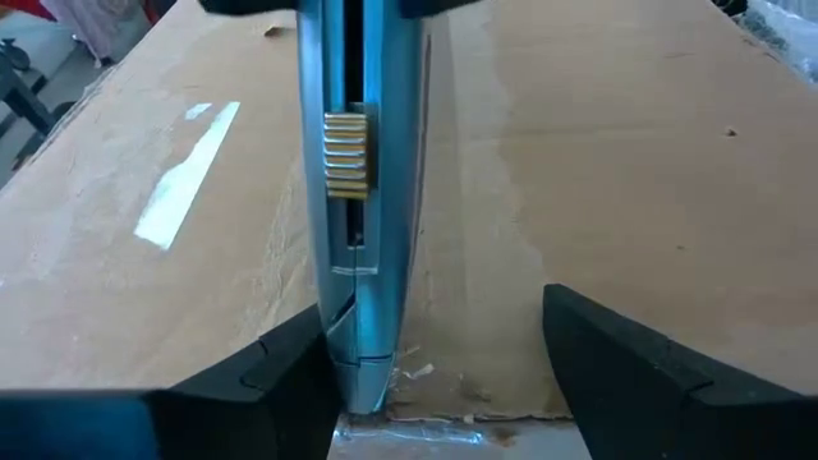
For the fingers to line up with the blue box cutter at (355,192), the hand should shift 2 centimeters to the left.
